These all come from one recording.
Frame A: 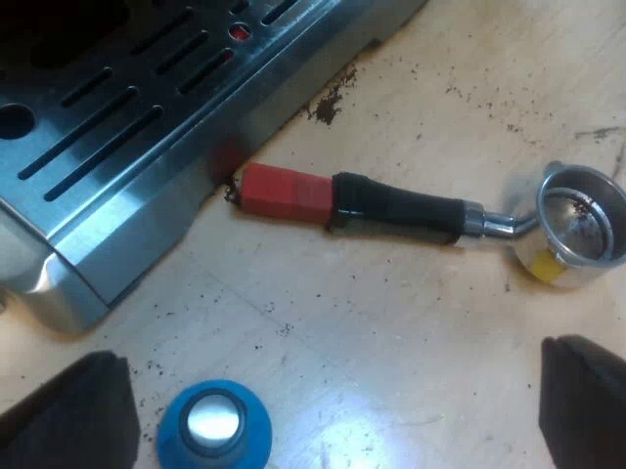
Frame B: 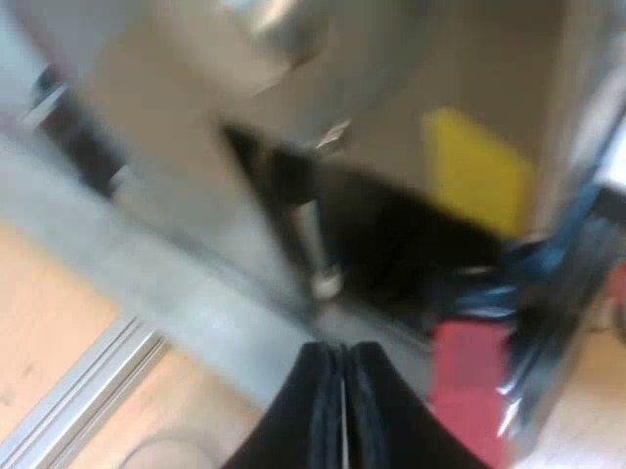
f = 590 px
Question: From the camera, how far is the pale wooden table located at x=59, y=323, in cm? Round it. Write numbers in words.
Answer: Forty-three centimetres.

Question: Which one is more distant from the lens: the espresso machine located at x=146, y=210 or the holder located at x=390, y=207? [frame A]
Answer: The holder.

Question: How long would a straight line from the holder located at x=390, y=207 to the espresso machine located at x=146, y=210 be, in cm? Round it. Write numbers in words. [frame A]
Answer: Twelve centimetres.

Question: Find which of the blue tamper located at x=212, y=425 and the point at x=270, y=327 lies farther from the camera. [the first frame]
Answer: The point at x=270, y=327.

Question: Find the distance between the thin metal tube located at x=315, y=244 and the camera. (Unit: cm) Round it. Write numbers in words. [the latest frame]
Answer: Twenty-nine centimetres.

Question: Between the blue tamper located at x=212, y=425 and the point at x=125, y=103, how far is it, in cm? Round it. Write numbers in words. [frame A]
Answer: Fifteen centimetres.

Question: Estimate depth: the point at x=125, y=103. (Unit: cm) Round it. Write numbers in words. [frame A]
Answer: Twenty-eight centimetres.

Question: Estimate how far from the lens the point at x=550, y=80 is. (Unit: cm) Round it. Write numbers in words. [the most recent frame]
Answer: Twelve centimetres.

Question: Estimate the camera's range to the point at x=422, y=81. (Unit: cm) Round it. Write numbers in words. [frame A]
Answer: Thirty-eight centimetres.

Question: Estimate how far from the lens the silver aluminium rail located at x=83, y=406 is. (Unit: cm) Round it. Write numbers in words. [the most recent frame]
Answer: Thirty-seven centimetres.

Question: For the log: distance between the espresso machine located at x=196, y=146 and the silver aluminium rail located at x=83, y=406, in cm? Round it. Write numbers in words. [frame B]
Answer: Twenty centimetres.

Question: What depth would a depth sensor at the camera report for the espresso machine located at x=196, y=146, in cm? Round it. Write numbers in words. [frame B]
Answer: Twenty-six centimetres.

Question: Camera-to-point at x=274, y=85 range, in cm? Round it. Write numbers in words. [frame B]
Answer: Eighteen centimetres.

